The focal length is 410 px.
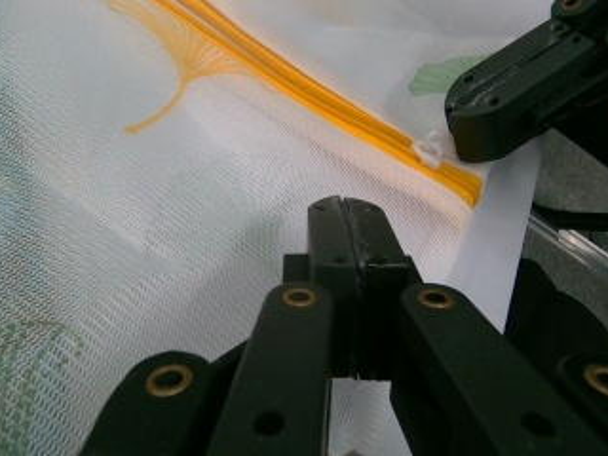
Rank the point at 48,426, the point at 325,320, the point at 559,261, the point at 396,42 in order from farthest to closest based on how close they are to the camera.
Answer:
the point at 559,261 > the point at 396,42 > the point at 48,426 > the point at 325,320

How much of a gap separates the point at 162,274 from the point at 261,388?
61mm

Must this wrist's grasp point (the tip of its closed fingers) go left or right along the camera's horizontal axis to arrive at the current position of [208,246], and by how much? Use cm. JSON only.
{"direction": "left", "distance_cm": 3.2}

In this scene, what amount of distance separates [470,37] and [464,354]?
181 millimetres

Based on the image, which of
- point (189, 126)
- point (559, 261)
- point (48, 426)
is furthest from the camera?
point (559, 261)

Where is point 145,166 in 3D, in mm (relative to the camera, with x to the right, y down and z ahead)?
(-40, -16, 105)

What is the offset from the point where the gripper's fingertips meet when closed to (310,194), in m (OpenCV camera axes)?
(-0.007, -0.017, 0.006)

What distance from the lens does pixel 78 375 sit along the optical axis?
0.079 meters

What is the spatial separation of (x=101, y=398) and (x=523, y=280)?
20.6cm

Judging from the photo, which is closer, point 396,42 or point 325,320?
point 325,320

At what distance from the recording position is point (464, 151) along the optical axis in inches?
4.95

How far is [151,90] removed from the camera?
0.116 m

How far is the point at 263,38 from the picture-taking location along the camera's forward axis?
142 millimetres

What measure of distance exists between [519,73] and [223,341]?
10.6cm

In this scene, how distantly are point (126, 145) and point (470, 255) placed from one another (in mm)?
106

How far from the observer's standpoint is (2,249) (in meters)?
0.084

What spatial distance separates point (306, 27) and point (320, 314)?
5.21 inches

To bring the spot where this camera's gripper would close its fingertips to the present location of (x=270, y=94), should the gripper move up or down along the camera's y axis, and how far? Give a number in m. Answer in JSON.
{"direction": "up", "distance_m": 0.050}

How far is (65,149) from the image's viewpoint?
99 millimetres

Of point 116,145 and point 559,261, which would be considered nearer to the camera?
point 116,145

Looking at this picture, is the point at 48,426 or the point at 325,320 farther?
the point at 48,426

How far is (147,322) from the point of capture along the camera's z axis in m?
0.088

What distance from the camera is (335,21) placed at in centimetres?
16.1

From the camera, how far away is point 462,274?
0.416 feet

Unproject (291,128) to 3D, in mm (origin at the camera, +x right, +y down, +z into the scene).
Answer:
(-4, -31, 129)

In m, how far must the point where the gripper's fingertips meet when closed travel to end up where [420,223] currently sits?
0.033

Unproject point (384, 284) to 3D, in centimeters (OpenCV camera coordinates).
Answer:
(1.2, 0.9, 6.3)
